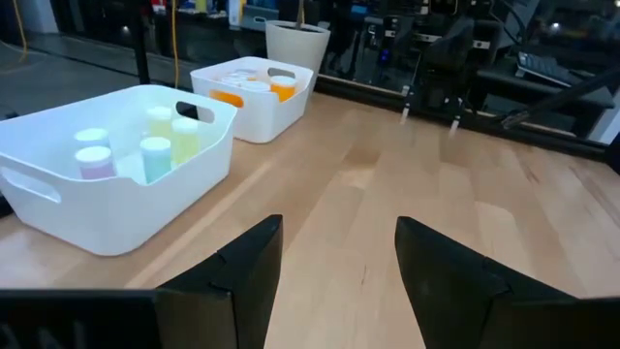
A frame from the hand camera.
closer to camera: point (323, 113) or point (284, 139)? point (284, 139)
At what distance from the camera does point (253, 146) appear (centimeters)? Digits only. 46.0
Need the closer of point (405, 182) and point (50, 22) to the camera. point (405, 182)
